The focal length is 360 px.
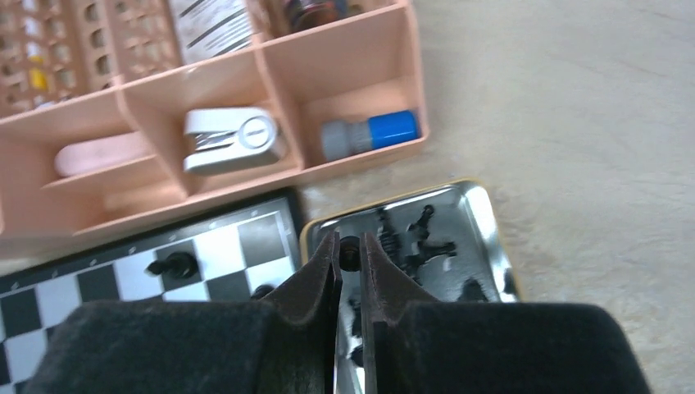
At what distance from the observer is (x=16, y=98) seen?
21.9cm

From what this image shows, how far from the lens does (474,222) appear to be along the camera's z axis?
25.2 centimetres

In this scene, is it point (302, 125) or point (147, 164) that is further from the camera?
point (302, 125)

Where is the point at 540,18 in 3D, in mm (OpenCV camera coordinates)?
(141, -140, 267)

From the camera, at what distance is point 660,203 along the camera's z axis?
248 millimetres

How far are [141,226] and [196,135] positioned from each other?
8.2 centimetres

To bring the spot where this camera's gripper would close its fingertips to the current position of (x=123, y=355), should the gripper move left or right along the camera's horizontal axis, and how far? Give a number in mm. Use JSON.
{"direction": "left", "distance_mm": 19}

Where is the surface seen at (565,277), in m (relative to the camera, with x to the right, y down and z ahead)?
(0.149, 0.052, 0.249)

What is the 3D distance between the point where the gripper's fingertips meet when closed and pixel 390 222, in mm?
111

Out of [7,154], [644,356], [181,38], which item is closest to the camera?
[7,154]

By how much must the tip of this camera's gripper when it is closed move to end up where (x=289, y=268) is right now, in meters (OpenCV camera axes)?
(-0.043, 0.030, 0.098)

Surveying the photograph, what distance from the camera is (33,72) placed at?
23.7 centimetres

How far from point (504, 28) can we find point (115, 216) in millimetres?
327

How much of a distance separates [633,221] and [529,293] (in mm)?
90

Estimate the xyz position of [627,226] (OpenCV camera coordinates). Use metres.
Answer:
(0.193, 0.017, 0.249)

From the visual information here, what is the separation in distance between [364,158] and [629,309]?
212mm

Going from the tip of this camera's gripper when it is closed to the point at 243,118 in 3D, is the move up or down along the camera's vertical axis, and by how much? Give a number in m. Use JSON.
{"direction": "up", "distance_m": 0.068}

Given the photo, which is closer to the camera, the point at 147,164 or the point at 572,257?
the point at 147,164

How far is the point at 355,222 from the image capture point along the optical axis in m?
0.260

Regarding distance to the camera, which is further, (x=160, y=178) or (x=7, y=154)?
(x=160, y=178)

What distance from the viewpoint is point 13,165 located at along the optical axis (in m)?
0.204

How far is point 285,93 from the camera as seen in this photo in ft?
0.745

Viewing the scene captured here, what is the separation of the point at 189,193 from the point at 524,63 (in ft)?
0.845

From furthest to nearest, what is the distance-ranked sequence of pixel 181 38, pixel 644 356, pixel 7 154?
1. pixel 181 38
2. pixel 644 356
3. pixel 7 154

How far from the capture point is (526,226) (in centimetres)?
25.4

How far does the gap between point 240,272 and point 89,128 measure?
13.4cm

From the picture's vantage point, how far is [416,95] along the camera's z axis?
218mm
